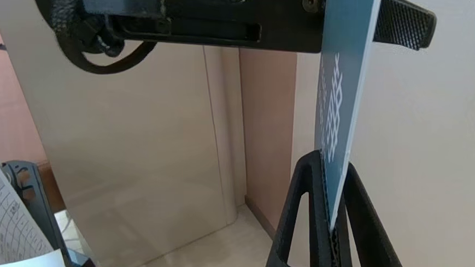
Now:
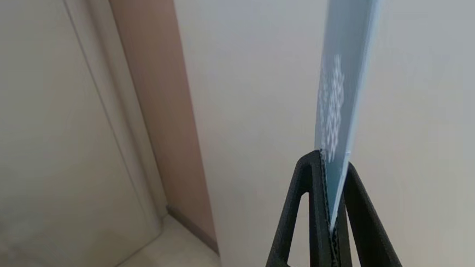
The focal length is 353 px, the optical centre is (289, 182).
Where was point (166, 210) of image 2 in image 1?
[244, 200]
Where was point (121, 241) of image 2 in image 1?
[199, 221]
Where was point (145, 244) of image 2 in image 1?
[219, 228]
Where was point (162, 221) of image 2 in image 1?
[237, 210]
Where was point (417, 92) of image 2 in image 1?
out of view
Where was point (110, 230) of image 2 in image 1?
[192, 209]
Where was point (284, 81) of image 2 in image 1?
[398, 118]
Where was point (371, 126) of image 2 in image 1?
out of view
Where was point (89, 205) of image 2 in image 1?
[179, 183]
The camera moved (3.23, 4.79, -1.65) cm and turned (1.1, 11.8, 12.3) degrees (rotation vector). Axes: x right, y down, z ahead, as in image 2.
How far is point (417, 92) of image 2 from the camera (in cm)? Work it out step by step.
Same point in image 1: out of view, so can't triangulate
Depth by eye ≈ 37.6 cm
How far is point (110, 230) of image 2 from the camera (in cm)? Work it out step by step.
Same point in image 1: (192, 209)
Lens distortion: small
With the camera's turn undone = (192, 209) rotated by (-1.1, -11.8, -12.3) degrees = (118, 248)
Disparity in y = 248 − 230 = 18 px
Pixels from centre = 248 − 182 = 66 px
Depth = (focal length × move down − pixels from centre × move ahead) / disparity = (353 × 4.79 − 66 × (-1.65)) / 18 = (1690.87 − (-108.9)) / 18 = 1799.77 / 18 = 100.0 cm
